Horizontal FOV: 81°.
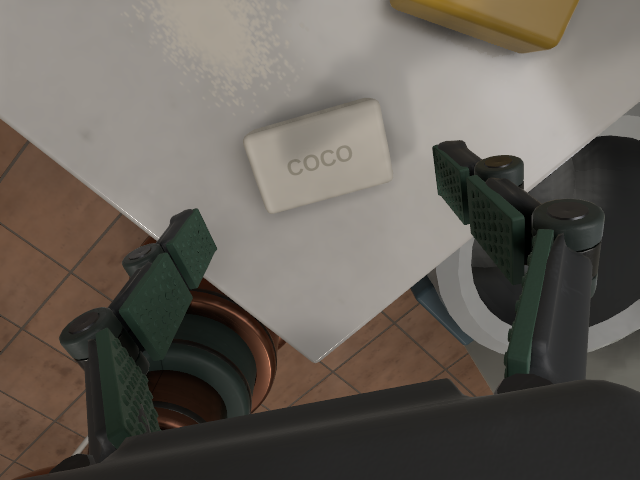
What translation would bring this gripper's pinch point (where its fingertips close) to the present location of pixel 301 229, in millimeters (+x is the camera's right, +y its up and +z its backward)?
(-13, -5, -125)

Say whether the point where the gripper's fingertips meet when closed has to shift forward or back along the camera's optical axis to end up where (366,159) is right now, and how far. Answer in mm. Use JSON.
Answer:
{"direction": "forward", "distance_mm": 71}

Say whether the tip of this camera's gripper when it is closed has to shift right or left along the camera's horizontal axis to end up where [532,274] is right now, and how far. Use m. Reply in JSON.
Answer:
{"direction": "right", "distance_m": 0.048}

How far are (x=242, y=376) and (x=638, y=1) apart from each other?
2.392ft

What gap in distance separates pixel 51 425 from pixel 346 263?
1.75 metres

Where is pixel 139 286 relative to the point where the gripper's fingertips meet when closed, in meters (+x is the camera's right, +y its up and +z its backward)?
(-0.060, -0.029, 0.042)

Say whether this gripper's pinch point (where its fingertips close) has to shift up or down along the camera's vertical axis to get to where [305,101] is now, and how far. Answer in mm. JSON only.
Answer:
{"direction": "up", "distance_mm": 83}

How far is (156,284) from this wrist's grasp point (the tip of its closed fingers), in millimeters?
74

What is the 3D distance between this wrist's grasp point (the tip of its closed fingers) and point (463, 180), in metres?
0.06

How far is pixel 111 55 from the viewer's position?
9.59 inches

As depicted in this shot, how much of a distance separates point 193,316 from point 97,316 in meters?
0.69

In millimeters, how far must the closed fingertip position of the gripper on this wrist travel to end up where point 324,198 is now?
83

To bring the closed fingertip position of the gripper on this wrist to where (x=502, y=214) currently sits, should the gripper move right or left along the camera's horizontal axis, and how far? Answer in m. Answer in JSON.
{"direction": "right", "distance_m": 0.054}

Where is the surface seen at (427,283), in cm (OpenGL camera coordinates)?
(17.2, -7.0, -59.7)

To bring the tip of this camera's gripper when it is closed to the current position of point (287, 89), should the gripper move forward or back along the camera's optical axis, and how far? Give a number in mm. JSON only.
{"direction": "forward", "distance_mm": 86}

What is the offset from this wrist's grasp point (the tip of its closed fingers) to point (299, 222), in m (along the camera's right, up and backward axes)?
(-0.015, 0.000, -0.123)

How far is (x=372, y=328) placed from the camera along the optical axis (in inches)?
53.58

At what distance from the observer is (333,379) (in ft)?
4.74

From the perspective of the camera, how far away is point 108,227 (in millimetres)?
1177

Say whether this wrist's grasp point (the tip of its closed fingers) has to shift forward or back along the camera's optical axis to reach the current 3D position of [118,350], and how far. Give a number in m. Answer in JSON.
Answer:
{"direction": "back", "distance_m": 0.062}
